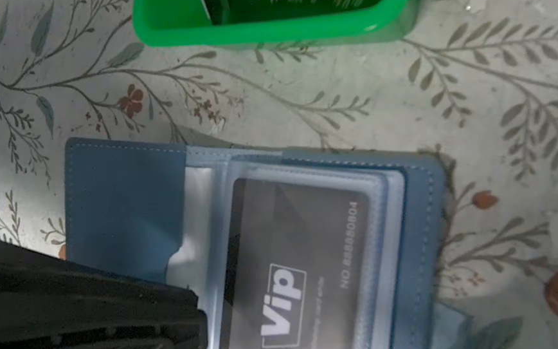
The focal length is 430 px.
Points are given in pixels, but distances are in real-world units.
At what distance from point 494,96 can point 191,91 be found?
0.119 meters

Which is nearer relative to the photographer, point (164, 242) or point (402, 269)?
point (402, 269)

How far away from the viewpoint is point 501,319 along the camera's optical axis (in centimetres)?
12.8

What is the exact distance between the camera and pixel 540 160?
12.7cm

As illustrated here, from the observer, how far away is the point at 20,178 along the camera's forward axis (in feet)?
0.855

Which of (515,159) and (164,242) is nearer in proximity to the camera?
(515,159)

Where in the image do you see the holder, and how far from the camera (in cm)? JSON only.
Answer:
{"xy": [125, 202], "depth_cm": 18.1}

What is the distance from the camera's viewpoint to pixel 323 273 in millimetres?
147

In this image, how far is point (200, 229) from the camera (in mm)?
175

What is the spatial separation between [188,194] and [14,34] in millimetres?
178

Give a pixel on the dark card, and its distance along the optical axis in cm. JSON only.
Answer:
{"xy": [292, 310], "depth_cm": 15.2}

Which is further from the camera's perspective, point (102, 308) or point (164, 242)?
point (164, 242)

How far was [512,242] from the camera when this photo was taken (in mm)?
129

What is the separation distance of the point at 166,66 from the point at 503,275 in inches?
6.22

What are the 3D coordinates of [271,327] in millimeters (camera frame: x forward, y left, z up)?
(155, 3, -53)

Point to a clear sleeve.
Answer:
[391,255]

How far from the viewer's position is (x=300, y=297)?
0.150 m

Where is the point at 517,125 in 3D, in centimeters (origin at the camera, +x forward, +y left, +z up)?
(13.0, -6.9, 1.3)

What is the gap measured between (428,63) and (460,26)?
0.013 m

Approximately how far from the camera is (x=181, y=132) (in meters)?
0.195
